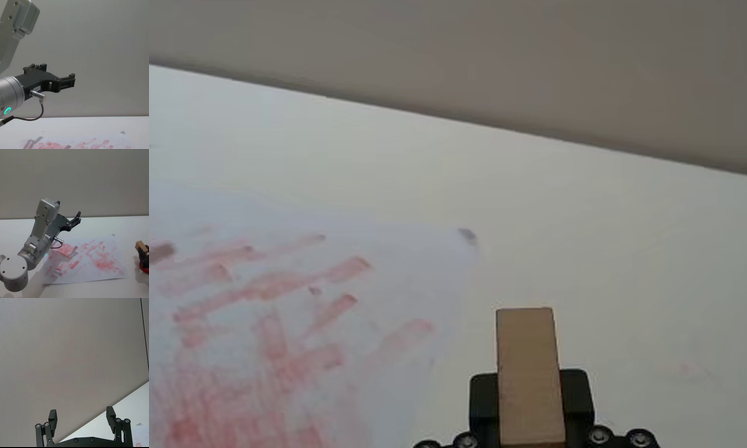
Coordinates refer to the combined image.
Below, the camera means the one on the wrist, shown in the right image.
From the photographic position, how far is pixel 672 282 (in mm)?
306

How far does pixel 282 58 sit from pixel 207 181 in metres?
0.134

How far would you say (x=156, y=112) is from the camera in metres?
0.437

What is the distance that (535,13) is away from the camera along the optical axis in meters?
0.367

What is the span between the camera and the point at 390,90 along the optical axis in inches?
17.64

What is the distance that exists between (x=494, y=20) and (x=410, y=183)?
12.0cm

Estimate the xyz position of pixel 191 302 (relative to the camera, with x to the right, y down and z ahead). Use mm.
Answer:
(-130, 41, 311)

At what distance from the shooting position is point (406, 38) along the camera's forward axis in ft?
1.359

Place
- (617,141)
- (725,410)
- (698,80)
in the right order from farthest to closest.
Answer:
(617,141), (698,80), (725,410)

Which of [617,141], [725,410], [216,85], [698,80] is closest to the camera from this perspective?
[725,410]

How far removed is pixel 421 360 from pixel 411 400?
22 millimetres

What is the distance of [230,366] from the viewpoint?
0.922ft

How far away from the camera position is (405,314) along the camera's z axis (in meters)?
0.299

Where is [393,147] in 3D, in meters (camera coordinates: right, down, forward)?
(-0.036, -0.052, 0.407)

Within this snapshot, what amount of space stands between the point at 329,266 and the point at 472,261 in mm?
78

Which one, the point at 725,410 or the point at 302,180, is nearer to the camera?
the point at 725,410

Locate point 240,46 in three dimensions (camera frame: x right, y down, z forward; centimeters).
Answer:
(-15.8, -13.8, 47.3)

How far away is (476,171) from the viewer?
38.3 centimetres

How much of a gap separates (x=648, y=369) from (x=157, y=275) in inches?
10.22

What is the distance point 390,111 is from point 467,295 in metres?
0.190

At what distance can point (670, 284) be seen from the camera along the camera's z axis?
30.4cm

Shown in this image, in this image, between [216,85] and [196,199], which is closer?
[196,199]
